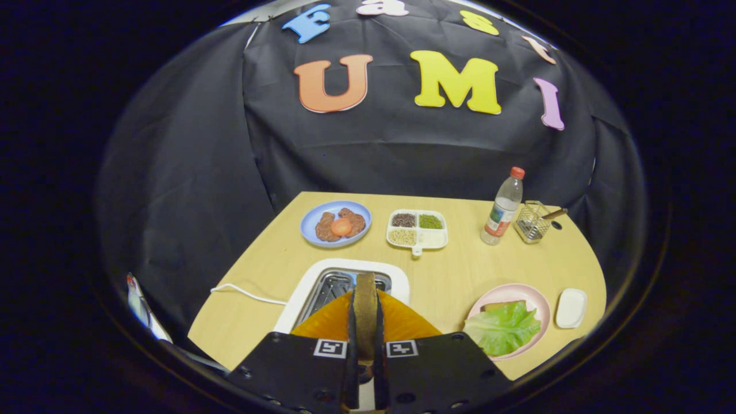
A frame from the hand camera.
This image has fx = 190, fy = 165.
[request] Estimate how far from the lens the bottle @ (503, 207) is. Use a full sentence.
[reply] The distance from the camera to the bottle @ (503, 207) is 0.348 metres.
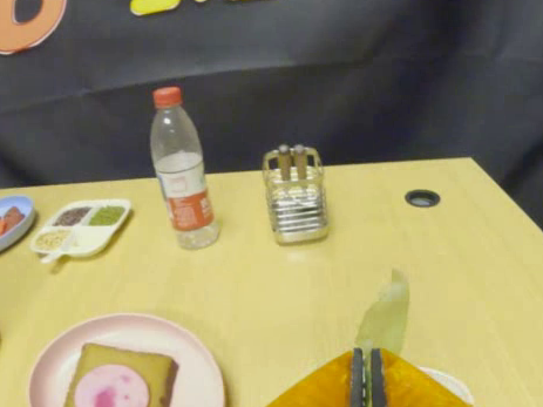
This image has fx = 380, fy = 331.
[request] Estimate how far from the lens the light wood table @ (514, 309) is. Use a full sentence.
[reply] The distance from the camera to the light wood table @ (514, 309) is 0.312 metres.
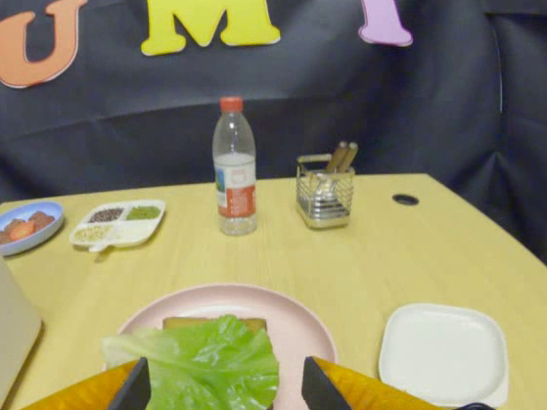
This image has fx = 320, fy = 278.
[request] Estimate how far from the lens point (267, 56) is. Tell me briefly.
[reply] The distance from the camera to point (267, 56) is 0.702 metres.
